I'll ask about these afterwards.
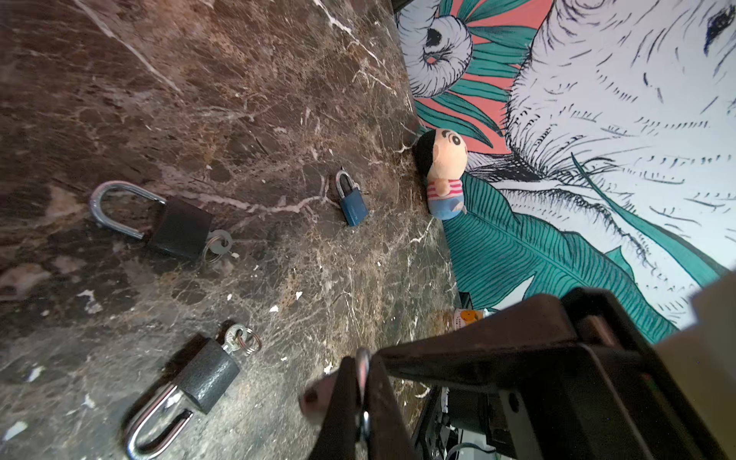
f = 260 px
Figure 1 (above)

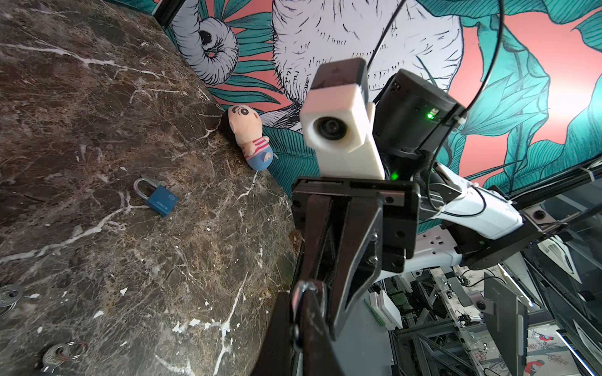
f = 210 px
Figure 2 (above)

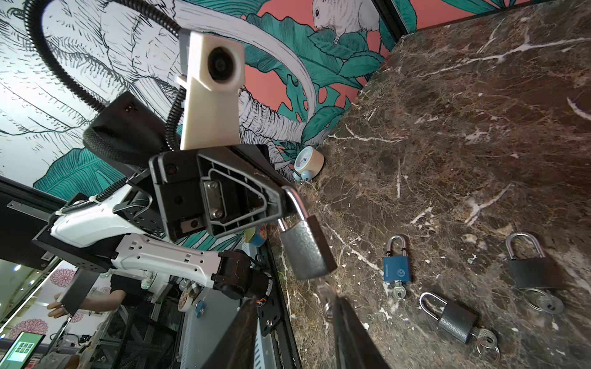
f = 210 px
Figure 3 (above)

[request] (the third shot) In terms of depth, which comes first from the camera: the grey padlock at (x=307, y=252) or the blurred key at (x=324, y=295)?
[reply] The grey padlock
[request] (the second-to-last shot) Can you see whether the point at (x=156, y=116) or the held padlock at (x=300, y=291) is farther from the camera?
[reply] The point at (x=156, y=116)
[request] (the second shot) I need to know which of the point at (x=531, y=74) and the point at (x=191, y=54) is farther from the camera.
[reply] The point at (x=191, y=54)
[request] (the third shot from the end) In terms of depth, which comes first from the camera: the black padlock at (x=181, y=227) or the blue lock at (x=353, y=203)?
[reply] The black padlock
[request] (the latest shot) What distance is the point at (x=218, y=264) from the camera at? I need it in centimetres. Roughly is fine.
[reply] Approx. 45 cm
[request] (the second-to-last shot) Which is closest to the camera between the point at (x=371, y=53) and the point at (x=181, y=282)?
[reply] The point at (x=181, y=282)
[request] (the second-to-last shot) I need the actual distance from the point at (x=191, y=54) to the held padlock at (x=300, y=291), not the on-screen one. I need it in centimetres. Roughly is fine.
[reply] Approx. 78 cm
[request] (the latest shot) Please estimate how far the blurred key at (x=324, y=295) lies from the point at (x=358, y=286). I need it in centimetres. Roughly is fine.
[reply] Approx. 8 cm
